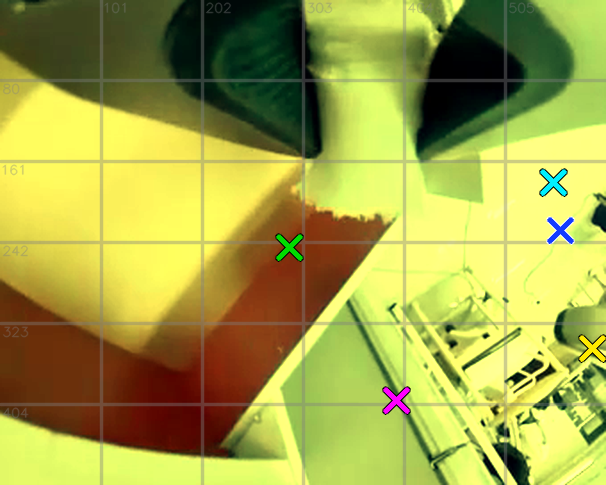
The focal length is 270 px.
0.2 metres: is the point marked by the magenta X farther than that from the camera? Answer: Yes
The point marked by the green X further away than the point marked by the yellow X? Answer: Yes
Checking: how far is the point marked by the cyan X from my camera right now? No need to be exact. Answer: That's 1.09 metres.
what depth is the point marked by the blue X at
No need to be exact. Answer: Its depth is about 1.31 metres.
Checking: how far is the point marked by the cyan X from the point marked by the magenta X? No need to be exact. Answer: It's about 1.49 metres.
